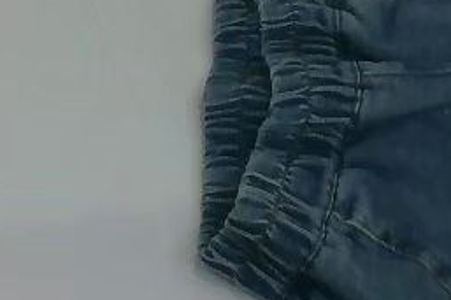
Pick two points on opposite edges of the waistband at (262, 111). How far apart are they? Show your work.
Physical size ~ 7.3 cm
Edges: (205, 108), (355, 118)
Apparent size = sqrt((355 - 205)**2 + (118 - 108)**2) = 150 px
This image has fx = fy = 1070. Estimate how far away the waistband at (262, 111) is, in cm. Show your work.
Distance from the camera = focal length * physical size / apparent size = 1070 * 7.3 / 150 = 52.1 cm
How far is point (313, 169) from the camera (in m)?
0.497
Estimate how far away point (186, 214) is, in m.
0.489
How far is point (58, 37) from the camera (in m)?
0.551
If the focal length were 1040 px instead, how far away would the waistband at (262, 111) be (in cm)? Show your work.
Distance from the camera = focal length * physical size / apparent size = 1040 * 7.3 / 150 = 50.6 cm
